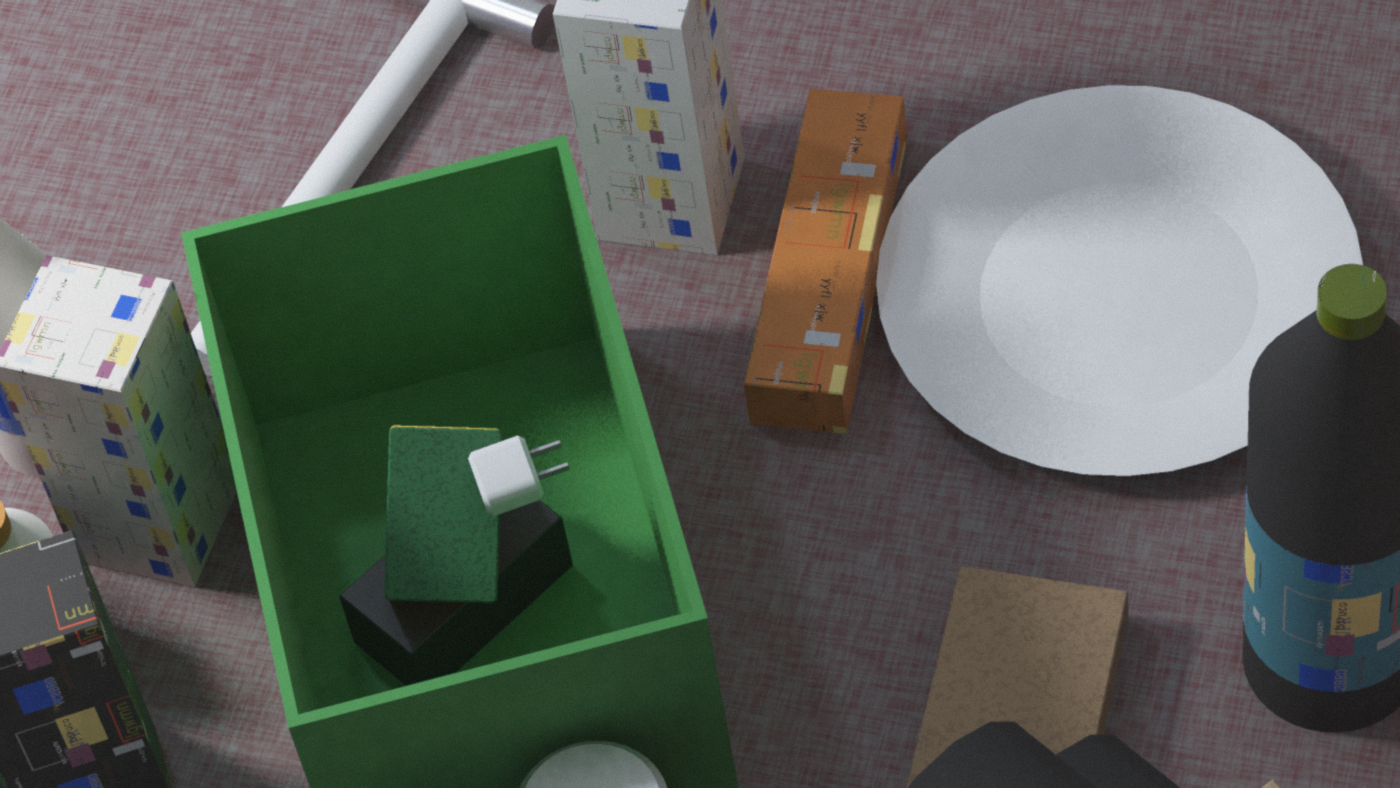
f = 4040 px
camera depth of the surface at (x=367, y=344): 214 cm
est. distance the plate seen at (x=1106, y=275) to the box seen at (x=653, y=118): 26 cm
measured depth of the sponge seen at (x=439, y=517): 201 cm
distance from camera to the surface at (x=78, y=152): 229 cm
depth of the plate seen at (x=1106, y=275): 217 cm
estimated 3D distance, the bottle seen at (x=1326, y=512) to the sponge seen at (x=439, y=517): 45 cm
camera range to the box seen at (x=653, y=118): 212 cm
